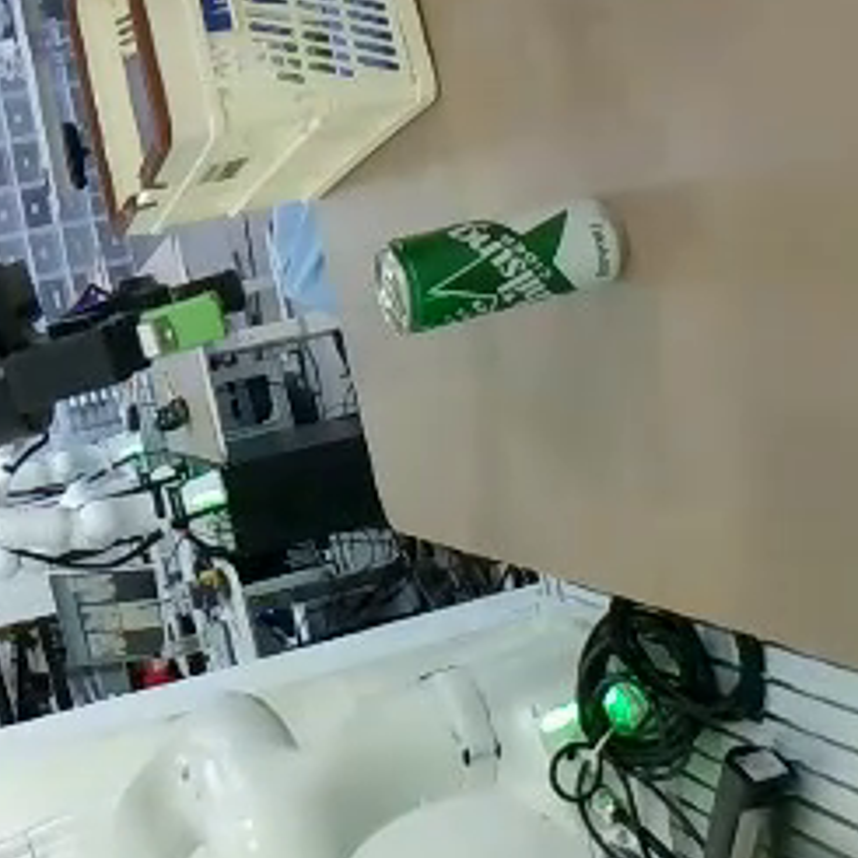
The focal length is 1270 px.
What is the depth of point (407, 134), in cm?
92.9
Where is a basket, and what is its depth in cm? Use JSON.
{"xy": [246, 26], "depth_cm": 80.5}
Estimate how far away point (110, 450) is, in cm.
368.9
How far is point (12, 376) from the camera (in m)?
0.600
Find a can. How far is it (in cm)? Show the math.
Pixel: (443, 278)
Edge pixels: (489, 223), (509, 304)
Size in pixels = √((509 - 489)² + (304 - 223)²) = 83 px
True size ≈ 4.5 cm
Distance = focal length × true size / size in pixels = 1270 × 4.5 / 83 = 68.9 cm
